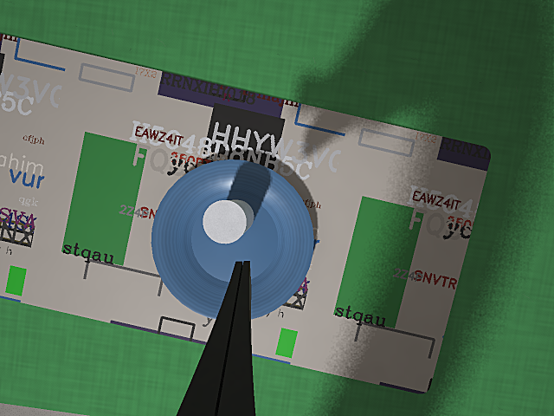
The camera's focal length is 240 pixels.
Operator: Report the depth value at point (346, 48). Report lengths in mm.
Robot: I'd estimate 218 mm.
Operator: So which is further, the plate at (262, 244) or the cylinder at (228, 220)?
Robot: The plate, by depth.
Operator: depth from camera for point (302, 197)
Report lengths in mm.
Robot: 221 mm or so.
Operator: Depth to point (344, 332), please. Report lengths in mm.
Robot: Point (344, 332) sits about 226 mm away.
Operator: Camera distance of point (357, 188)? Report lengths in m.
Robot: Point (357, 188) sits about 0.220 m away.
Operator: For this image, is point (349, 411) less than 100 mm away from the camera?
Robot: No.
